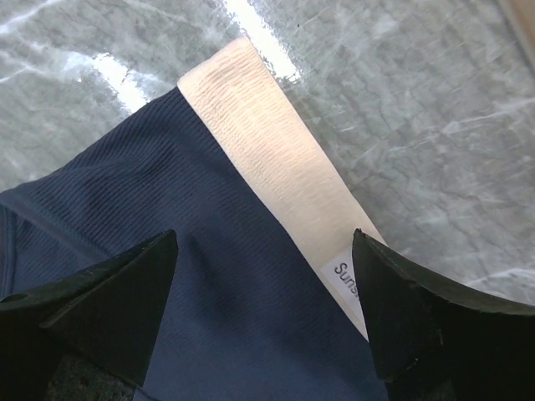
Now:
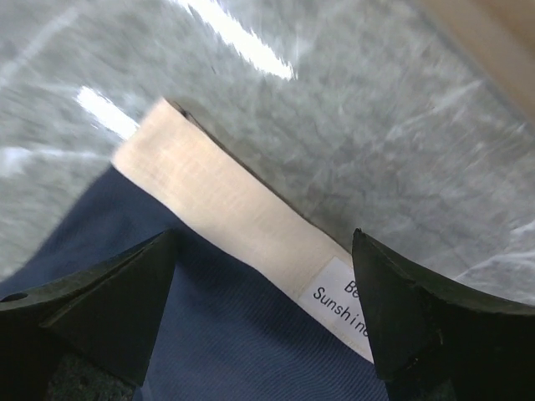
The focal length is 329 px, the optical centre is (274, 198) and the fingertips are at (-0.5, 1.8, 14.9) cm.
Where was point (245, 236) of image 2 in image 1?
[285, 191]
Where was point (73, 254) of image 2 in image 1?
[107, 171]
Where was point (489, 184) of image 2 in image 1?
[526, 197]
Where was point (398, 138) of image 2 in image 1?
[453, 133]
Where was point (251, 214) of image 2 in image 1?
[297, 169]
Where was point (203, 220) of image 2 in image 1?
[250, 164]
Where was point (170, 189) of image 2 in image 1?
[227, 126]
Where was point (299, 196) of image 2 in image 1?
[346, 168]
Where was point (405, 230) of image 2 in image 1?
[438, 224]
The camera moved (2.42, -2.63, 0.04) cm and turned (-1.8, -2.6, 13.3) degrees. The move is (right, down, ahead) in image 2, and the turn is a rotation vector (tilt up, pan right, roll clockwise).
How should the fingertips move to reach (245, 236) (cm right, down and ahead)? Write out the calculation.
Same point in image 1: (285, 191)
Lens distortion: small
With the camera's turn undone = (285, 191) rotated by (1.8, 2.6, -13.3) degrees = (297, 177)
Parallax in y = 177 - 236 = -59 px
Pixels from centre = 177 - 198 = -21 px
Depth = (focal length * move down - pixels from centre * move ahead) / parallax = (329 * (-2.63) - (-21) * 0.04) / (-59) = (-865.27 - (-0.84)) / (-59) = -864.43 / (-59) = 14.7 cm
Right of the camera = (x - centre x) * depth / focal length = (245 - 274) * 14.7 / 329 = -1.3 cm
Down from the camera = (y - centre y) * depth / focal length = (236 - 198) * 14.7 / 329 = 1.7 cm
Offset = (right, down, depth) - fingertips = (-1.3, 1.7, 14.7) - (-0.5, 1.8, 14.9) = (-0.8, -0.1, -0.2) cm
Between the fingers? yes
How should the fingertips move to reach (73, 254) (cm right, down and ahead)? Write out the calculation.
Same point in image 1: (107, 171)
Lens distortion: small
With the camera's turn undone = (107, 171) rotated by (1.8, 2.6, -13.3) degrees = (122, 198)
Parallax in y = 198 - 254 = -56 px
Pixels from centre = 198 - 198 = 0 px
Depth = (focal length * move down - pixels from centre * move ahead) / parallax = (329 * (-2.63) - 0 * 0.04) / (-56) = (-865.27 - 0) / (-56) = -865.27 / (-56) = 15.5 cm
Right of the camera = (x - centre x) * depth / focal length = (73 - 274) * 15.5 / 329 = -9.5 cm
Down from the camera = (y - centre y) * depth / focal length = (254 - 198) * 15.5 / 329 = 2.6 cm
Offset = (right, down, depth) - fingertips = (-9.5, 2.6, 15.5) - (-0.5, 1.8, 14.9) = (-9.0, 0.8, 0.6) cm
Between the fingers? no
